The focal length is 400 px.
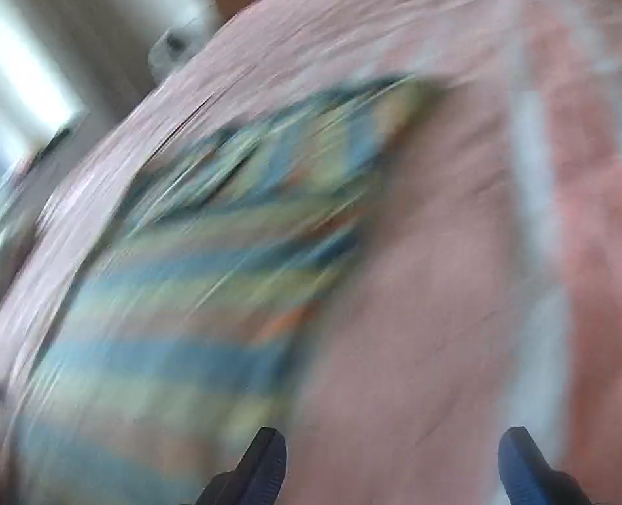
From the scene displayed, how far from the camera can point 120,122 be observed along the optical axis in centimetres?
245.4

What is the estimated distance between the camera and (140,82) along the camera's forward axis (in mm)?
2367

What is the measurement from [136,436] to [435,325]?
0.206m

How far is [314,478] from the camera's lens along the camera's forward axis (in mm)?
161

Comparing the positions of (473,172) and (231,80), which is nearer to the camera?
(473,172)

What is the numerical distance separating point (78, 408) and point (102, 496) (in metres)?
0.101

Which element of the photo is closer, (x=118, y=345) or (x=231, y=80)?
(x=118, y=345)

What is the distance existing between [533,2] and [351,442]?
2.195 ft

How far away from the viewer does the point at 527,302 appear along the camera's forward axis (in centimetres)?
17.2

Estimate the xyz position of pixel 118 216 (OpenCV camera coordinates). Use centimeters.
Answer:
(-27.4, -6.1, 52.6)

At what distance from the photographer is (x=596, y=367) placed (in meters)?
0.133

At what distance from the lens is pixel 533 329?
16.2 cm

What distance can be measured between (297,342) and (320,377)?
0.092 ft

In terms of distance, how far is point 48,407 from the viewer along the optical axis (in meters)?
0.325

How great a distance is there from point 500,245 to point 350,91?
0.290m

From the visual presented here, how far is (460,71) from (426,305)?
0.290 meters

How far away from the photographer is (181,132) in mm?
673

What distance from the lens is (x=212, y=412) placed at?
21.4 centimetres

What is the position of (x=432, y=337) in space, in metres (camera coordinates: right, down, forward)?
(0.059, 0.041, 0.185)

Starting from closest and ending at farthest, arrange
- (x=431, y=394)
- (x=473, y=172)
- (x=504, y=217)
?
(x=431, y=394)
(x=504, y=217)
(x=473, y=172)

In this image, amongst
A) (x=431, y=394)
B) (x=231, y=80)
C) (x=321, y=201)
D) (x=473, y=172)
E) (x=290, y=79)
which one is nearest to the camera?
(x=431, y=394)

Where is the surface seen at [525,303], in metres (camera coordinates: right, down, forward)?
(0.103, 0.022, 0.173)

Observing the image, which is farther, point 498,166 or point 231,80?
point 231,80
